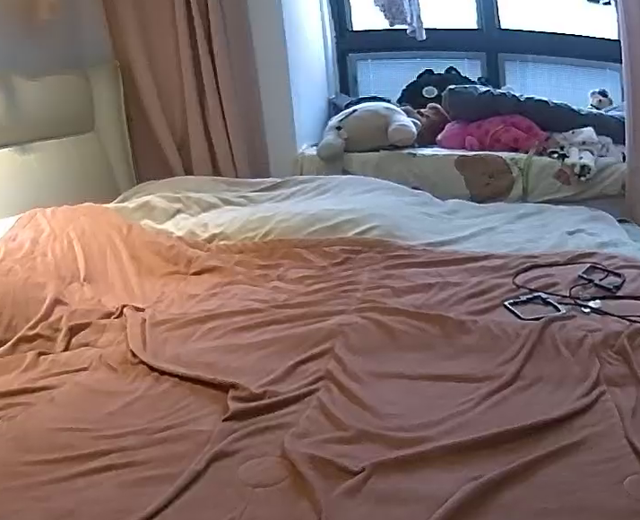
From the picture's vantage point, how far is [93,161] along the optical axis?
1.440 m

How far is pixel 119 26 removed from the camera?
1669 mm

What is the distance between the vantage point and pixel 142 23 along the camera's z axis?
1.699 metres

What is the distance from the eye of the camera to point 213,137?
70.61 inches

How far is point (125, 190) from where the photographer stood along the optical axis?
1.559 m

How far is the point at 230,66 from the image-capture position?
5.732ft
